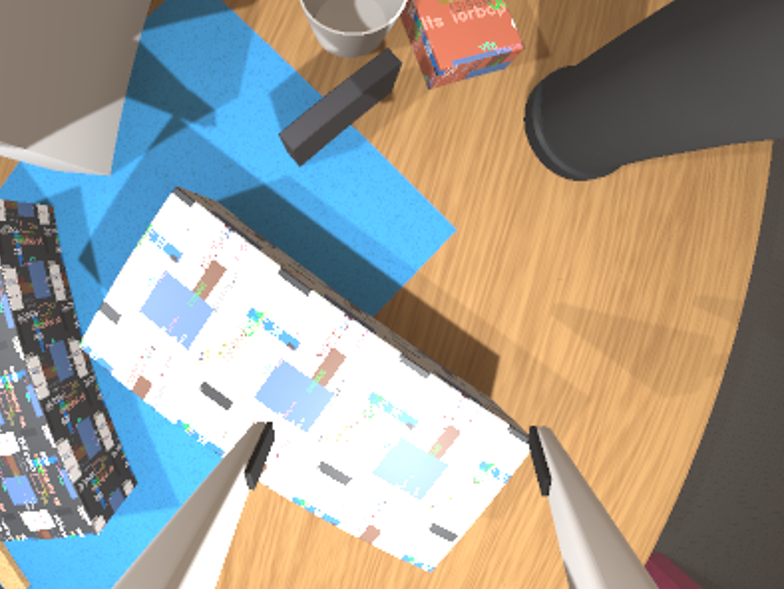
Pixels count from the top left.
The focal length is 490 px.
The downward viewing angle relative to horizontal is 81°.
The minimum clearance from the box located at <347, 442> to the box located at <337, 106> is 2.1 in.
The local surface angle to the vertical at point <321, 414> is 90°.
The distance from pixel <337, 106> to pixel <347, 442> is 7.5 in.
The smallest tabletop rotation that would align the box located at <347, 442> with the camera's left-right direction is 36°.
